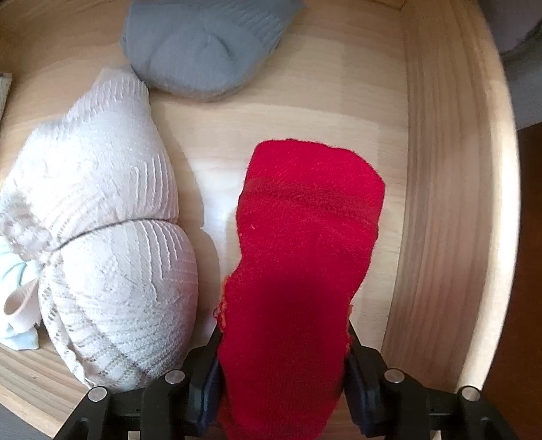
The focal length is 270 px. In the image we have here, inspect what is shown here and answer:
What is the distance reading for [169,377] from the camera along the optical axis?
69 mm

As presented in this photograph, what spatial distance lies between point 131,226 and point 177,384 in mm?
56

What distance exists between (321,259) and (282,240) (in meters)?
0.01

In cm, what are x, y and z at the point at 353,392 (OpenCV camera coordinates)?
(2.6, 5.5, 7.1)

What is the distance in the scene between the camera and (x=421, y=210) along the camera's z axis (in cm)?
12.5

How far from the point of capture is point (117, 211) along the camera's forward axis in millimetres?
86

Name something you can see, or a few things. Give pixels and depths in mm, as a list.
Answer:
- red underwear (306, 275): 83 mm

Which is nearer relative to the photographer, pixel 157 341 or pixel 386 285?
pixel 157 341

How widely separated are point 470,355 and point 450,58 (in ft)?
0.45

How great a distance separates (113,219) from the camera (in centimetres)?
8.5

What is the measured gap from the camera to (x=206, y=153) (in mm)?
141

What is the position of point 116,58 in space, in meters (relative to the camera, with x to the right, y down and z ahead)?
(-0.110, -0.119, 0.144)

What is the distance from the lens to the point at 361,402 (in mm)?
62

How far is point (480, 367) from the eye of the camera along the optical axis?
6.8 cm

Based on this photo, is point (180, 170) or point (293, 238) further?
point (180, 170)

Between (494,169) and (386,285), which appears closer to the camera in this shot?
(494,169)

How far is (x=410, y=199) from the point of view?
13.8cm

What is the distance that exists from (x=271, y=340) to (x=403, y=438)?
4.9cm
